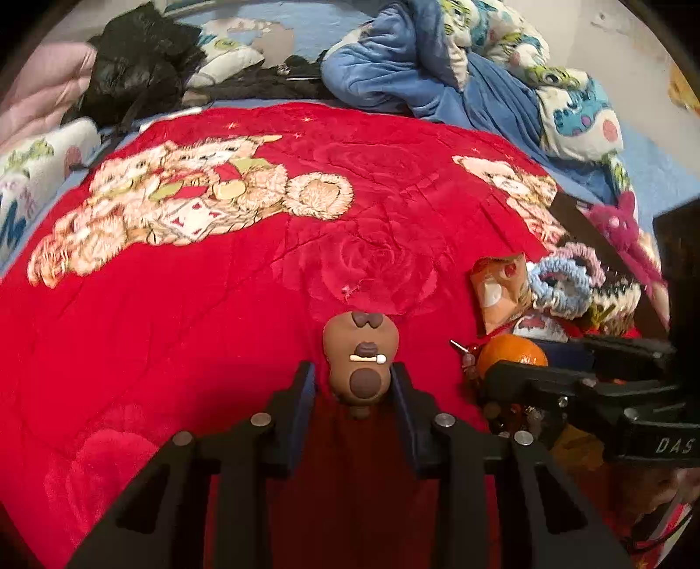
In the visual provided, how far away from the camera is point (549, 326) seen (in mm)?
152

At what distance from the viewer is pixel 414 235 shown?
0.204 meters

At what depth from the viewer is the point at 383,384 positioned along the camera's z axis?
10.5cm

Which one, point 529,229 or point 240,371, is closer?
point 240,371

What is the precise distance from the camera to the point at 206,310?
127 mm

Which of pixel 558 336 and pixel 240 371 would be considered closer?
pixel 240 371

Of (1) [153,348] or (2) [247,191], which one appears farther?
(2) [247,191]

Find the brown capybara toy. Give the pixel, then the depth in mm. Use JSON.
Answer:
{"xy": [361, 359], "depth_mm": 107}

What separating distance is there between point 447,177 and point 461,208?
0.274 feet

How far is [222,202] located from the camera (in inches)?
7.73

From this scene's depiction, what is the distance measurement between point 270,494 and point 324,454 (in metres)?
0.028

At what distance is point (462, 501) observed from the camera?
0.043 metres

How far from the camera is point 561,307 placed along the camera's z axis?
0.485 ft

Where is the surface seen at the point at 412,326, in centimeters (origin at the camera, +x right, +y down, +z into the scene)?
(3.4, 1.6, 14.4)

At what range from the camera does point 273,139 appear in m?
0.320

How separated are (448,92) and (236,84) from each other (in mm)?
644

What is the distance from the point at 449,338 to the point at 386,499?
9.3 centimetres

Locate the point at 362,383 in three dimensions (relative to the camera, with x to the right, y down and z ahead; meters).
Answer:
(0.005, 0.034, 0.104)
